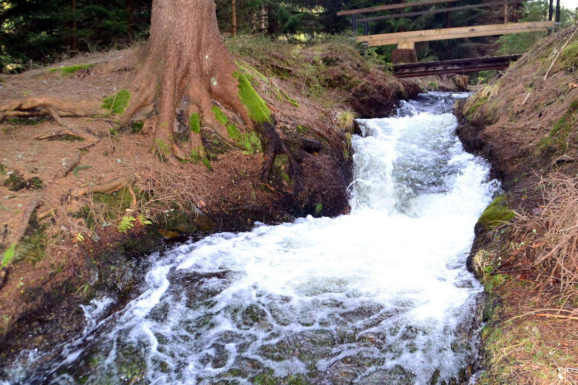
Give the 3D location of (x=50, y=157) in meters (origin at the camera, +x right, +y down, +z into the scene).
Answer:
(-3.17, -0.46, 5.97)

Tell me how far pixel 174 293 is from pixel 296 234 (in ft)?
7.93

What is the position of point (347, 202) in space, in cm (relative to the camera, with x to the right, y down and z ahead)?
(115, 21, 855)

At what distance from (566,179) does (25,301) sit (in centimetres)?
599

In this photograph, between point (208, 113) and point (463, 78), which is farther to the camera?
point (463, 78)

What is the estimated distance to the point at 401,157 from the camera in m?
9.71

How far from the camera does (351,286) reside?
5366mm

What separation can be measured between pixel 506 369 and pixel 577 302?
105cm

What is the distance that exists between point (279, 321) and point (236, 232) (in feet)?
8.22

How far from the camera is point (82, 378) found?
12.8 ft

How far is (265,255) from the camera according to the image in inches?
245

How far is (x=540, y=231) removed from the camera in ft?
15.2

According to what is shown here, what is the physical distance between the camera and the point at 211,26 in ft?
25.5

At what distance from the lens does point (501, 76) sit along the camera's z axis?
1086 centimetres

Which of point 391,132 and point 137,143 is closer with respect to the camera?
point 137,143

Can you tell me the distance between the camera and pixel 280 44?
12811 millimetres

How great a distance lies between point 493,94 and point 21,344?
10313 mm

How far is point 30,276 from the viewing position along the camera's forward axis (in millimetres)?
4522

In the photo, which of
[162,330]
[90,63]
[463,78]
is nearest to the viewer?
[162,330]

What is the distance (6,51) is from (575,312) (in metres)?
14.4

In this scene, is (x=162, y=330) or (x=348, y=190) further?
(x=348, y=190)

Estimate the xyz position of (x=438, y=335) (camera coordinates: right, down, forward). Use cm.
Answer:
(151, 145, 428)

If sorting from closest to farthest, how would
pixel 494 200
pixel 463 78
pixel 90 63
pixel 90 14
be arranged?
pixel 494 200 → pixel 90 63 → pixel 90 14 → pixel 463 78
